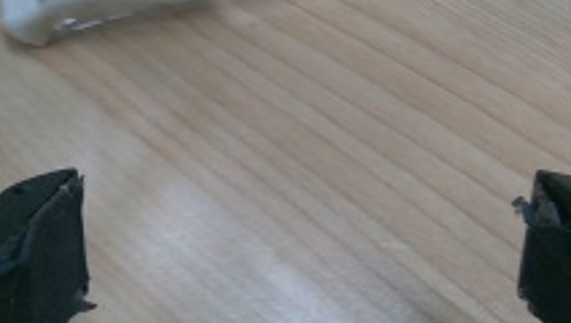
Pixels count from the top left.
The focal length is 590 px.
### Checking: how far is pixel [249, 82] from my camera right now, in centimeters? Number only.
15.8

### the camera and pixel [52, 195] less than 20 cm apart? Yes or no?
yes

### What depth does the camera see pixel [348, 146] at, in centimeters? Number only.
14.6

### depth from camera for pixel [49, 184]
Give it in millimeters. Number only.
86

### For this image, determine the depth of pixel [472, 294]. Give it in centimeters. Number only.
12.6

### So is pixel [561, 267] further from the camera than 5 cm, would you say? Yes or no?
yes

